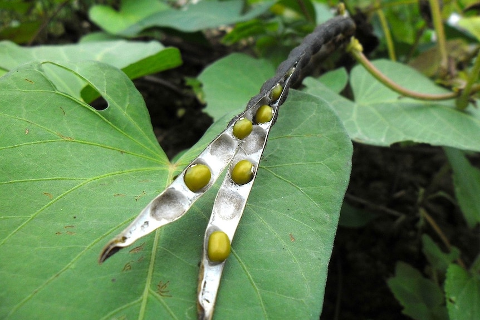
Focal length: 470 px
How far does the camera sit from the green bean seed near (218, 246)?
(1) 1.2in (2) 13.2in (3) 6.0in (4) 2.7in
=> (4) 2.7in
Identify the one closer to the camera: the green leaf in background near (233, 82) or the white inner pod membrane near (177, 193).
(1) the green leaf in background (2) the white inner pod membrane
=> (2) the white inner pod membrane
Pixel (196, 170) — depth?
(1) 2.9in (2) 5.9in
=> (1) 2.9in
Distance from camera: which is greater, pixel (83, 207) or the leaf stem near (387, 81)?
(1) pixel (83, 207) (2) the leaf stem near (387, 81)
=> (2) the leaf stem near (387, 81)
